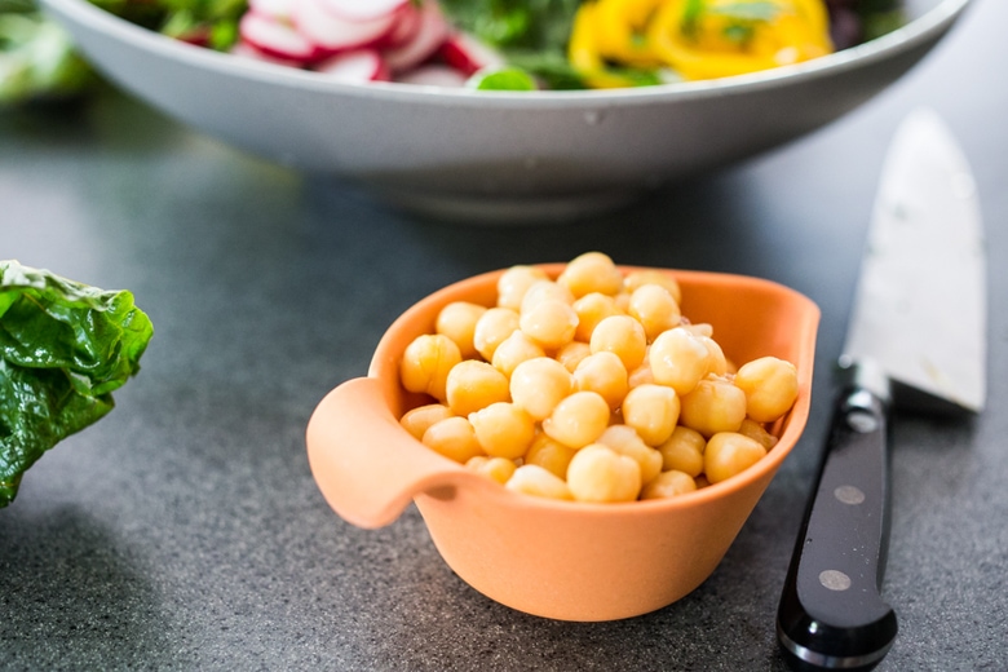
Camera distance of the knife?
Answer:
34 cm
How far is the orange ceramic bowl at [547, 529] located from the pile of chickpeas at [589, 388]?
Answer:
3 cm
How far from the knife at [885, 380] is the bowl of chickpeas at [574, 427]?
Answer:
11 cm
